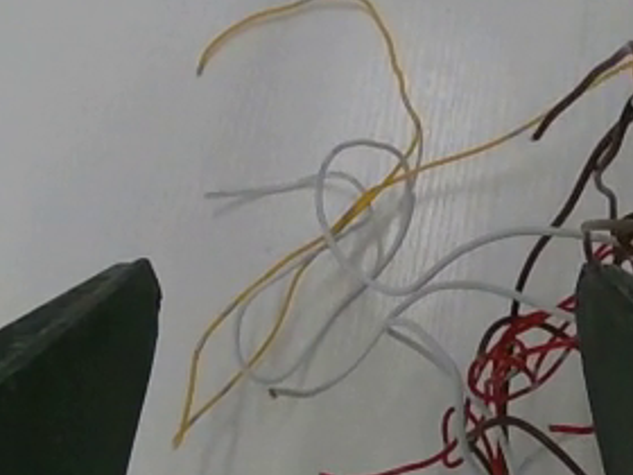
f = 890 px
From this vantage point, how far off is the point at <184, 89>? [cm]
The depth is 30.8 cm.
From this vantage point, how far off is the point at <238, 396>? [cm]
The depth is 27.9 cm.
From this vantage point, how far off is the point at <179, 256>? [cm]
The depth is 29.3 cm.
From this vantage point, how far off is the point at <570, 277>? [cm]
The depth is 26.9 cm.
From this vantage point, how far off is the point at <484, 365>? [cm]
The depth is 26.7 cm.
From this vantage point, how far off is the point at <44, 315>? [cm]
The depth is 12.2 cm.
